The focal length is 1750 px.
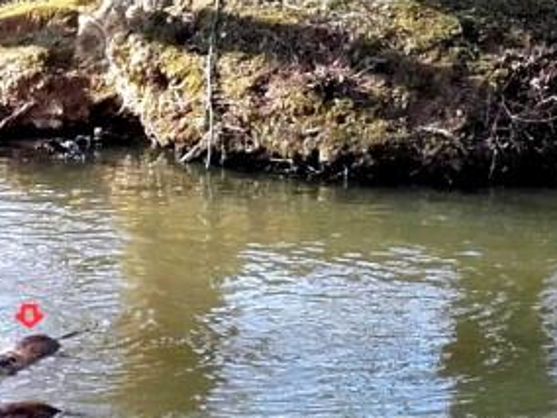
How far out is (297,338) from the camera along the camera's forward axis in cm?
866

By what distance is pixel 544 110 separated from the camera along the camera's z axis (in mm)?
12210

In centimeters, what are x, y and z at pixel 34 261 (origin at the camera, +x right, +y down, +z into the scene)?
(-136, 30, 981)

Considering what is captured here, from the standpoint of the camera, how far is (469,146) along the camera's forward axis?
12.1m

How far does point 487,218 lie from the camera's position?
1133 cm

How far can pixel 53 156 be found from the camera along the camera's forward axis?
12678 millimetres

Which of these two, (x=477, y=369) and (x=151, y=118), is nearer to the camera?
(x=477, y=369)

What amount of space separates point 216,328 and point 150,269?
1.16 meters

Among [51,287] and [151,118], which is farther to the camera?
[151,118]

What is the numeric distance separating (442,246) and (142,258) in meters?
1.81

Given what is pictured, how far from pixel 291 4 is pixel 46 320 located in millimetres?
4699

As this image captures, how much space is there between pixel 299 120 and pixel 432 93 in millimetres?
892

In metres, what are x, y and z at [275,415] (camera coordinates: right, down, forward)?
(-0.02, 0.88, 7.59)

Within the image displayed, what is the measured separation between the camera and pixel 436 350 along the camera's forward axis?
340 inches

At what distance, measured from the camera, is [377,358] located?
8.42 metres

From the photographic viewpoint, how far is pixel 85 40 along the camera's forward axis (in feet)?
43.5

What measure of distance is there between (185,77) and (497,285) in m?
3.63

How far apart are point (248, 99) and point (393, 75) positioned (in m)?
1.00

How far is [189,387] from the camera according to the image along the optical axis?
786 cm

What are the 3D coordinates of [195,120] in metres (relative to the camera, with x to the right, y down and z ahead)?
(-0.59, -0.63, 12.54)
